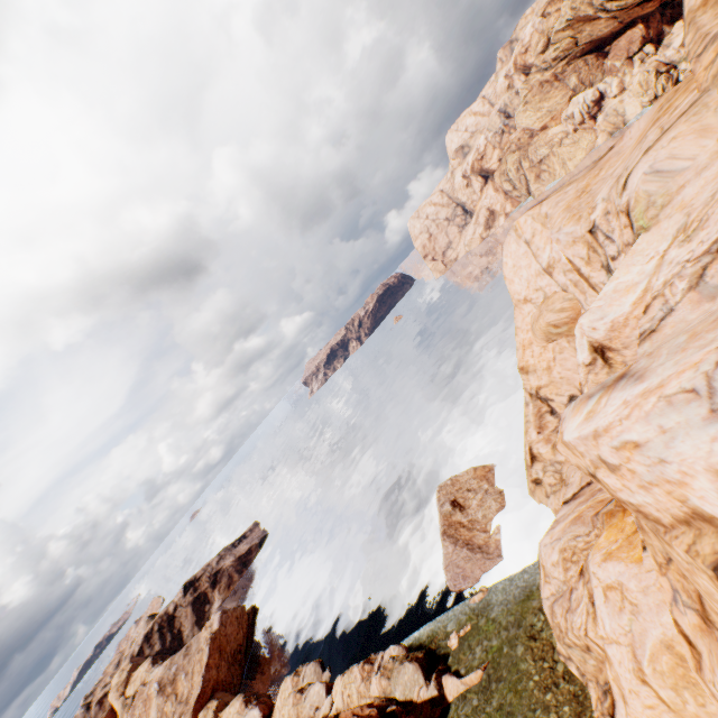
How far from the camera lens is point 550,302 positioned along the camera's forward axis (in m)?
28.0

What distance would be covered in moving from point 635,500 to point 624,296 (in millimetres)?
9115

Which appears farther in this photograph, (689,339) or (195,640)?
(195,640)

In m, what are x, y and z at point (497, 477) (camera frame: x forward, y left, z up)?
(40.50, -15.63, -13.35)

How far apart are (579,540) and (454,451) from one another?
31.0 meters

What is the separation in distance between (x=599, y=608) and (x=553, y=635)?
31.9 feet

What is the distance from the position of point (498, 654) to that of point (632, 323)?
24.6 metres

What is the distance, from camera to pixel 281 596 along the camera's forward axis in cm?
6366

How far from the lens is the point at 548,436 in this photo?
32938mm

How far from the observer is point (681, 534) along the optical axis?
6738mm

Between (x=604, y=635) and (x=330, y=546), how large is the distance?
52.8 metres

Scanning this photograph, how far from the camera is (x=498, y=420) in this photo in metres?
48.0

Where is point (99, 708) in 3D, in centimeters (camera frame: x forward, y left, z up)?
(7781, 5629, -7575)

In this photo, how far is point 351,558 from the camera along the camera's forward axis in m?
53.5

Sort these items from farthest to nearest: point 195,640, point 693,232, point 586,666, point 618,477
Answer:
1. point 195,640
2. point 586,666
3. point 693,232
4. point 618,477

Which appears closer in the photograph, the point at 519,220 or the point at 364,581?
the point at 519,220

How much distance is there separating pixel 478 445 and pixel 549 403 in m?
15.2

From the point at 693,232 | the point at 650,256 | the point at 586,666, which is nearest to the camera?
the point at 693,232

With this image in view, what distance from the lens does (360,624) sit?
4156 cm

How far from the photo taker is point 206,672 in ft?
167

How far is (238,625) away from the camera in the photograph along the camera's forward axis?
58.8m

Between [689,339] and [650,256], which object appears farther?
[650,256]

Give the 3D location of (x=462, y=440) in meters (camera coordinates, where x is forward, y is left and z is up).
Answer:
(51.62, -14.92, -11.70)
